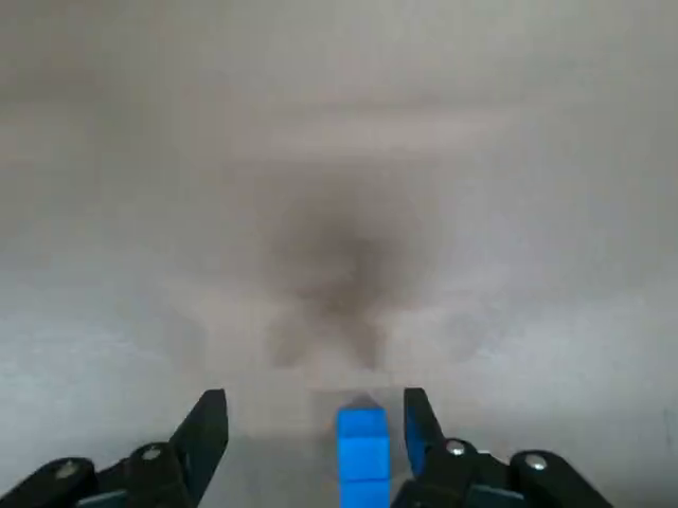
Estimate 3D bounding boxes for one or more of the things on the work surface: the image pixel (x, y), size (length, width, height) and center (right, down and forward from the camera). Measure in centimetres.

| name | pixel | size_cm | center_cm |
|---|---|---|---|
| blue block | [362, 436] | [2.0, 1.9, 2.3] | [0.9, 7.6, 16.7] |

